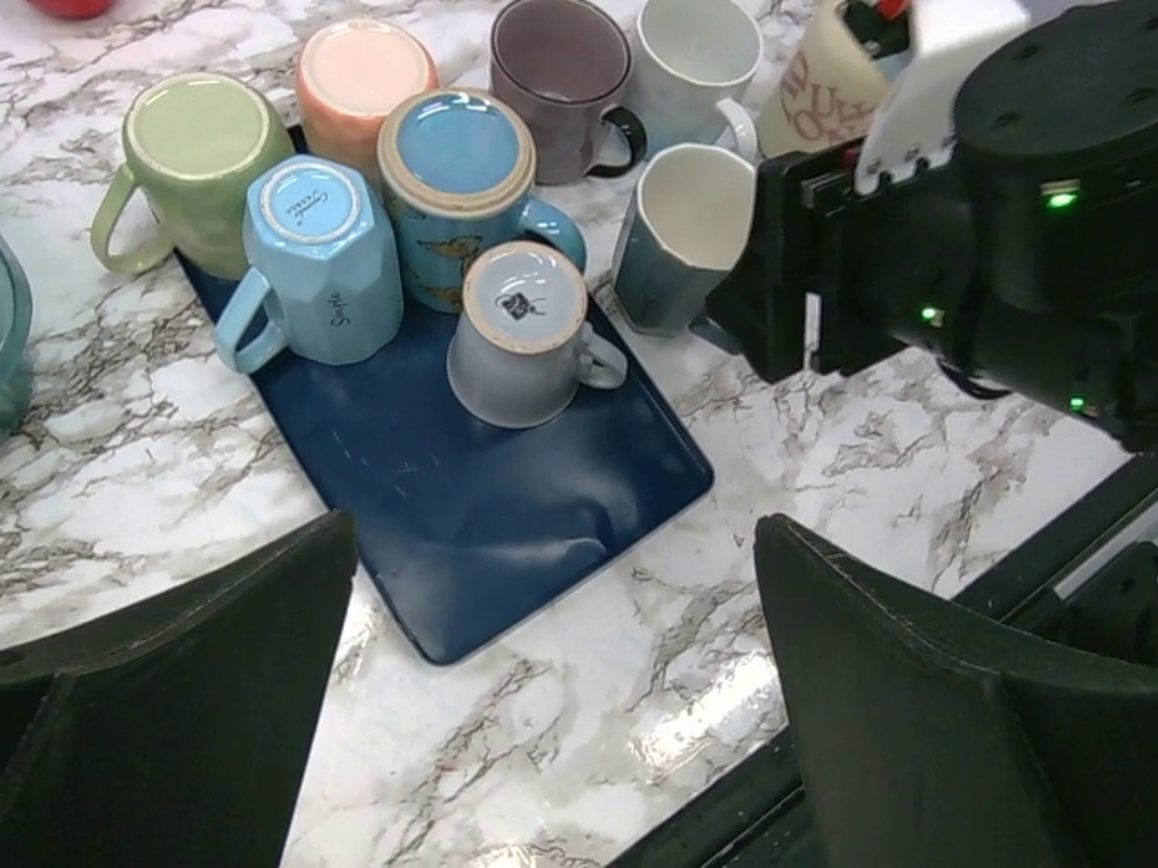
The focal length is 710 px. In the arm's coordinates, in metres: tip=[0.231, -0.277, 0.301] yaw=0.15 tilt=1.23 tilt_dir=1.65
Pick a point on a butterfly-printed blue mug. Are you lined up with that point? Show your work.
Butterfly-printed blue mug: pixel (456, 152)
Where the gripper would land if it went straight down: (480, 637)
Offset right in the picture ≈ -0.031 m
Offset up in the picture ≈ 0.237 m
Picture right, in the arm's axes = (cos(yaw), sin(yaw)) = (cos(0.15), sin(0.15)) = (0.989, 0.149)
Picture up, in the arm's axes = (-sin(yaw), cos(yaw)) = (-0.149, 0.989)
Move = offset right × picture right + offset up × picture up = -0.031 × (0.989, 0.149) + 0.237 × (-0.149, 0.989) = (-0.066, 0.230) m
Target = tip + move = (0.231, -0.277) + (-0.066, 0.230) = (0.165, -0.047) m
Length of the move = √((-0.066)² + 0.230²) = 0.239 m
Lined up (within 0.02 m)? 0.239 ≥ 0.02, so no
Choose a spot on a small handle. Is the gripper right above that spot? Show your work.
Small handle: pixel (147, 257)
Where the gripper would land if it went straight down: (480, 637)
Offset right in the picture ≈ -0.215 m
Offset up in the picture ≈ 0.220 m
Picture right, in the arm's axes = (cos(yaw), sin(yaw)) = (cos(0.15), sin(0.15)) = (0.989, 0.149)
Picture up, in the arm's axes = (-sin(yaw), cos(yaw)) = (-0.149, 0.989)
Move = offset right × picture right + offset up × picture up = -0.215 × (0.989, 0.149) + 0.220 × (-0.149, 0.989) = (-0.245, 0.186) m
Target = tip + move = (0.231, -0.277) + (-0.245, 0.186) = (-0.014, -0.091) m
Length of the move = √((-0.245)² + 0.186²) = 0.308 m
Lined up (within 0.02 m)? 0.308 ≥ 0.02, so no
